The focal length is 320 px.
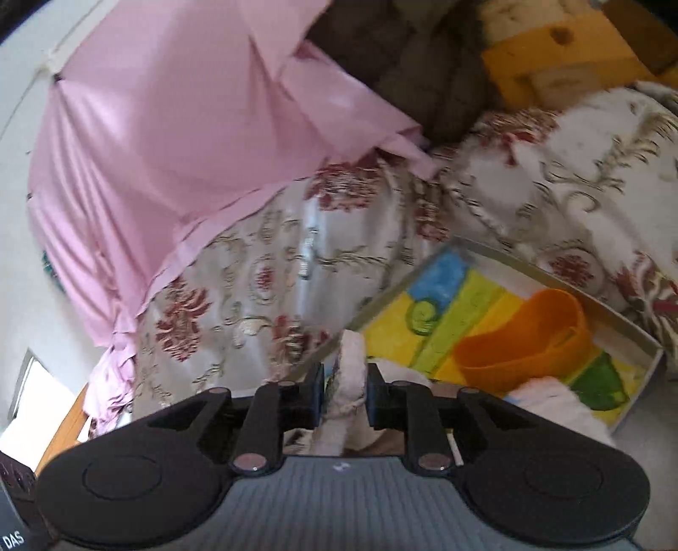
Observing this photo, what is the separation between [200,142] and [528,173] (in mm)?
767

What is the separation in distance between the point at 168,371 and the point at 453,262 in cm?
44.9

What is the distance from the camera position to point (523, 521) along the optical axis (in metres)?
0.04

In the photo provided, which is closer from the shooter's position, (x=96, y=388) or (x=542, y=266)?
(x=542, y=266)

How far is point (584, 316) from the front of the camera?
0.478ft

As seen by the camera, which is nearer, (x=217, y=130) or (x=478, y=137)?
(x=478, y=137)

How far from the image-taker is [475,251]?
0.29m

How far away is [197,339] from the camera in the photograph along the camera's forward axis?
1.483 feet

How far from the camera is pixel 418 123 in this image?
44.7cm

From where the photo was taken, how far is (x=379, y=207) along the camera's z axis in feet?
1.33

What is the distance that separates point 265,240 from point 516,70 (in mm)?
457

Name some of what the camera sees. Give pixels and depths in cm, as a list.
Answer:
- tray (552, 281): 18.7 cm
- orange soft bowl (529, 339): 16.7 cm

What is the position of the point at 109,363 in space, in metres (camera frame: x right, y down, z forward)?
(-0.601, 0.174, 0.631)

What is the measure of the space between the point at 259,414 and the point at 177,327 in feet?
1.62

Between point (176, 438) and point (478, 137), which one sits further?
point (478, 137)

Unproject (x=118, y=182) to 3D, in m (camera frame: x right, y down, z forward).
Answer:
(-0.643, -0.321, 0.690)

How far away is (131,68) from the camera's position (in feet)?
1.96

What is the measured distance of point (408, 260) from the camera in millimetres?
366
